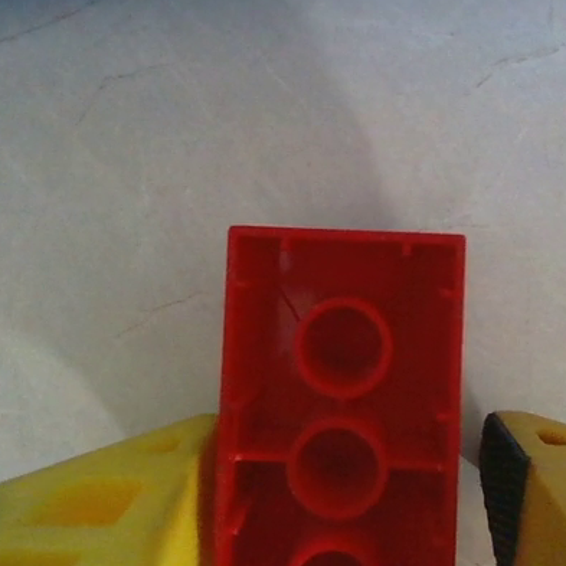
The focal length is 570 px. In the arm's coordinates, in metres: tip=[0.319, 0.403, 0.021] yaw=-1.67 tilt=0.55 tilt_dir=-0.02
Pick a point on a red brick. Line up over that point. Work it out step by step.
Red brick: at (339, 316)
Spot straight below the gripper: (358, 444)
Offset right in the image ≈ -0.002 m
Offset up in the image ≈ 0.022 m
Image right, in the arm's axes = (cos(yaw), sin(yaw)) = (cos(-1.67), sin(-1.67)) = (-0.099, -0.995)
Image up, in the arm's axes = (-sin(yaw), cos(yaw)) = (0.995, -0.099)
Move = offset right × image right + offset up × image up = -0.002 × (-0.099, -0.995) + 0.022 × (0.995, -0.099) = (0.022, 0.000) m
Target = tip + move = (0.319, 0.403) + (0.022, 0.000) = (0.341, 0.403) m
Distance to move = √(0.022² + 0.000²) = 0.022 m
Lined up to begin with (within 0.02 m)? 0.022 ≥ 0.02, so no
